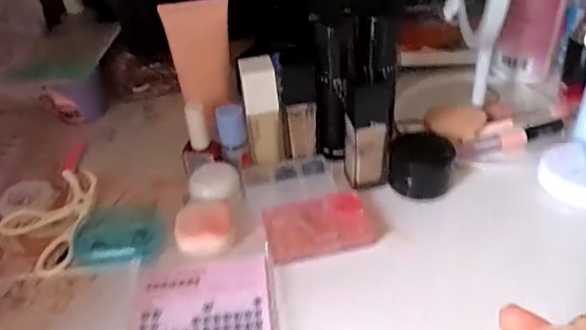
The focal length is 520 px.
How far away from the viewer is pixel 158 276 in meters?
0.412

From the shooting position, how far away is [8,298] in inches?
16.07

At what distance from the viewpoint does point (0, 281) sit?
0.420 meters

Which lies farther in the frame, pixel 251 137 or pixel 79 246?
pixel 251 137

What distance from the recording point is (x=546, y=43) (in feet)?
1.911

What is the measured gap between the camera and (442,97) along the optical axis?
1.869ft

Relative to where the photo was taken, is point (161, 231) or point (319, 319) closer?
point (319, 319)

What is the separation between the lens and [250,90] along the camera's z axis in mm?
455

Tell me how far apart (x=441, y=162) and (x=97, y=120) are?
386 mm

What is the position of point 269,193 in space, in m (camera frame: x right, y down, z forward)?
(-0.021, 0.026, 0.469)

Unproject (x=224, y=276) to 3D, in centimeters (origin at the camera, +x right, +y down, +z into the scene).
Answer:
(-5.4, 8.7, 41.0)

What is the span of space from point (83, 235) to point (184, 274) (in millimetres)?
97

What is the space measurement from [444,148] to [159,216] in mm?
259

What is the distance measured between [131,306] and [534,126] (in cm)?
40.8

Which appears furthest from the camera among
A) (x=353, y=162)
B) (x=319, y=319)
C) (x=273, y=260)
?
(x=353, y=162)

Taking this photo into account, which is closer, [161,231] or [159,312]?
[159,312]

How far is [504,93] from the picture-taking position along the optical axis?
24.73 inches

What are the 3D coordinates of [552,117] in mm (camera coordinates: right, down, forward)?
(261, -47, 522)

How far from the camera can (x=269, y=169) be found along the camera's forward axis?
1.616ft

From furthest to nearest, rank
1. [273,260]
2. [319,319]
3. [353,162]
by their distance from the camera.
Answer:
[353,162] > [273,260] > [319,319]

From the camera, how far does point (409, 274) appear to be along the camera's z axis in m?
0.404

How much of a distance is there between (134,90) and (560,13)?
0.498 meters

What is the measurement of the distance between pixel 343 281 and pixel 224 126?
177 mm
